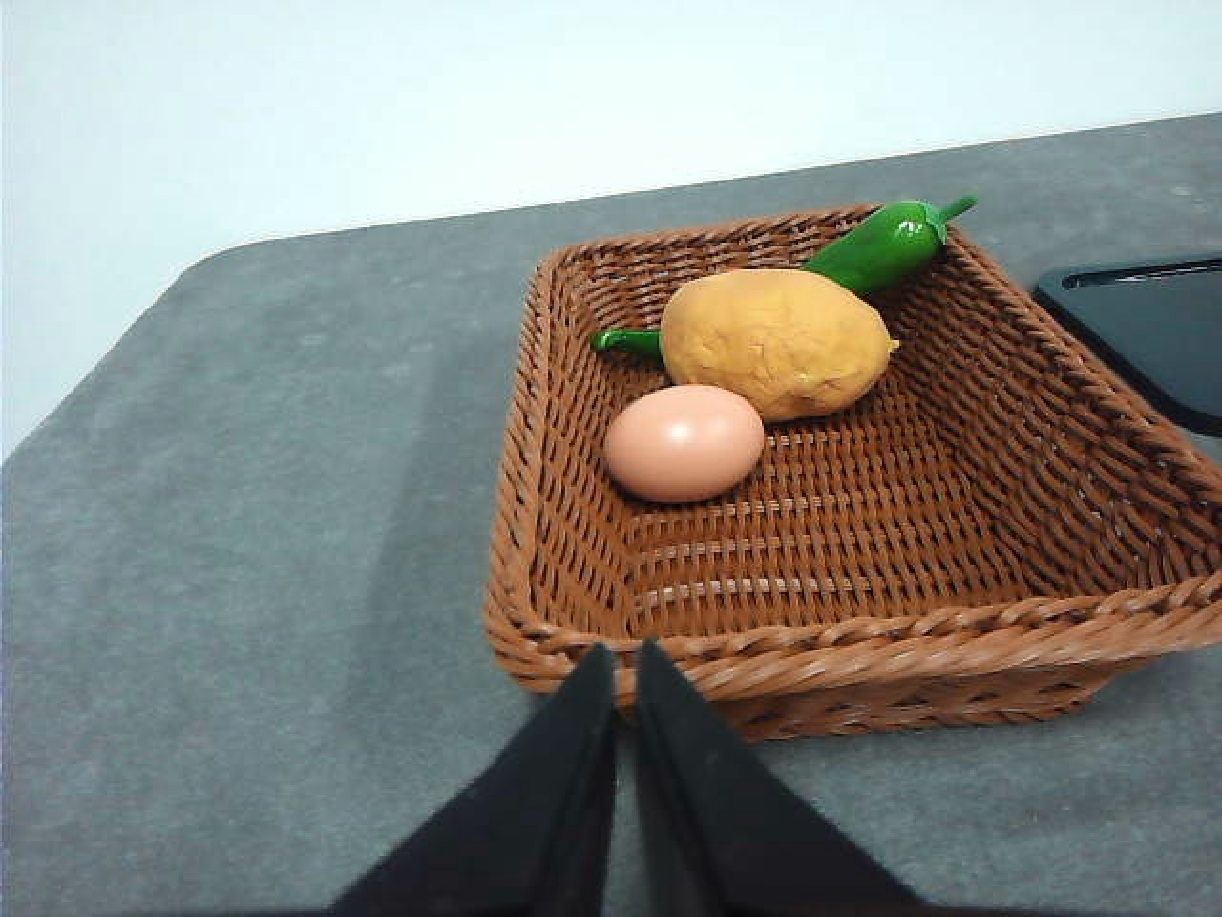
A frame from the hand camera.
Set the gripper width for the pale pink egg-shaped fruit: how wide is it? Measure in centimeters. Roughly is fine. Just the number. 6
